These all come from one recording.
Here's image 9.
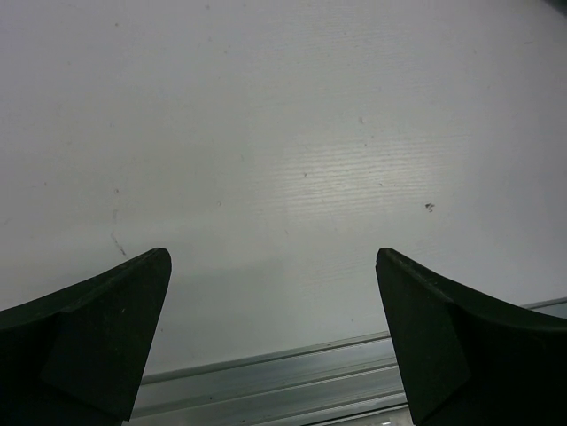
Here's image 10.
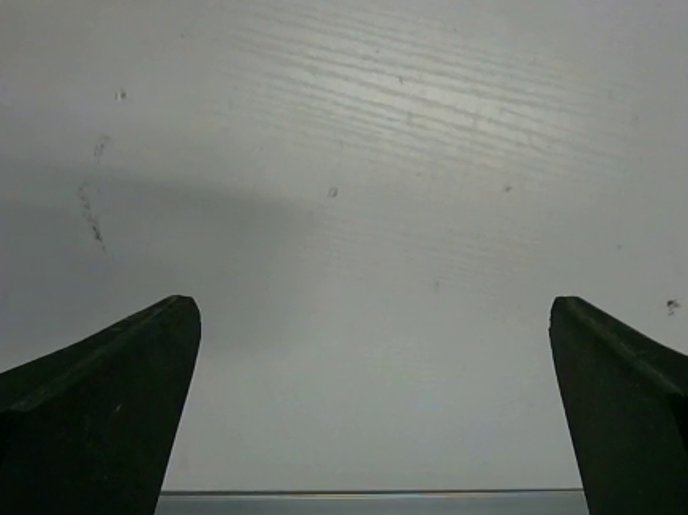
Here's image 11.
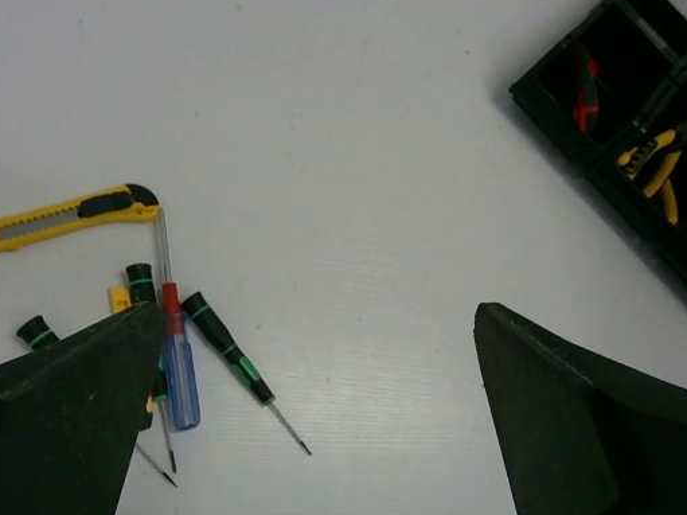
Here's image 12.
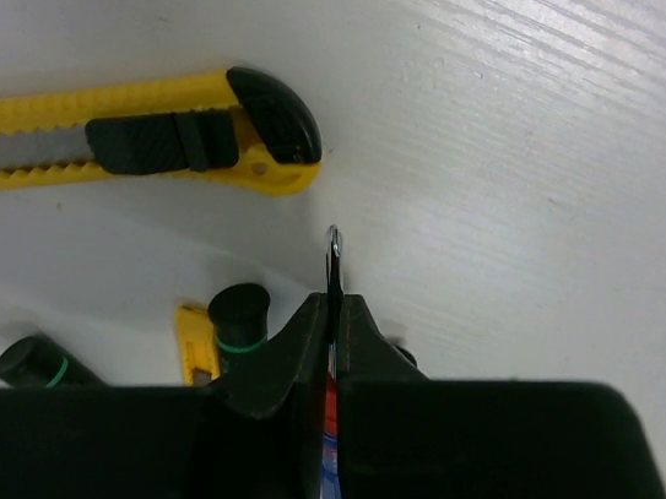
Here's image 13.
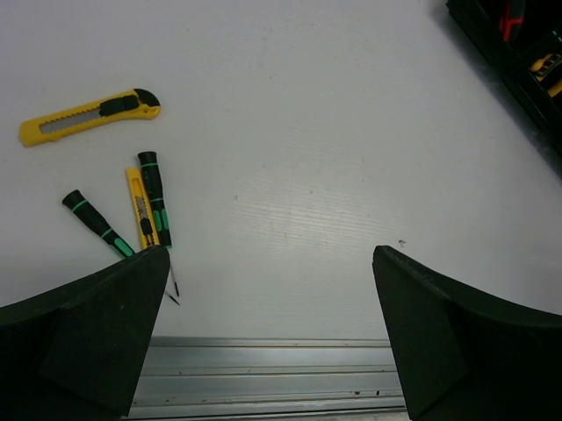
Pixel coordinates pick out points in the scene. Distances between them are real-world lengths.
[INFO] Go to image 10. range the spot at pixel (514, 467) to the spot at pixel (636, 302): 0.112 m.
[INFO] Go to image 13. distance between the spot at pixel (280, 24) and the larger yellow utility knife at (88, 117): 0.233 m.
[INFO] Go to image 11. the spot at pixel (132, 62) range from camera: 0.436 m.
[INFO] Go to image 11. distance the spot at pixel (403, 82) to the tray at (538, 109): 0.149 m.
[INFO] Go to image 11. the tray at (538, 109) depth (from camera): 0.559 m.
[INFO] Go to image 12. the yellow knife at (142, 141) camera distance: 0.112 m.
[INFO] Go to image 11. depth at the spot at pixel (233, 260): 0.411 m.
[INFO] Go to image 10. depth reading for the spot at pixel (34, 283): 0.253 m.
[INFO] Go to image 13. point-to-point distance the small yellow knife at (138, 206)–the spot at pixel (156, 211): 0.020 m.
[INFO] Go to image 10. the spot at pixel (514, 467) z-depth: 0.337 m.
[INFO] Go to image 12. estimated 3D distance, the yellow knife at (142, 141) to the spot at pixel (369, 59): 0.056 m.
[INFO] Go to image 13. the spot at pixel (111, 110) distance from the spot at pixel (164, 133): 0.052 m.
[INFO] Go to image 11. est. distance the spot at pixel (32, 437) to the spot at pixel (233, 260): 0.326 m.
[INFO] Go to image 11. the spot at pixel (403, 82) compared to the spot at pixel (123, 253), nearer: The spot at pixel (123, 253).
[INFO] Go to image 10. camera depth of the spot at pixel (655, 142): 0.305 m.
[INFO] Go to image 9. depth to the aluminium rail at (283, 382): 0.328 m.
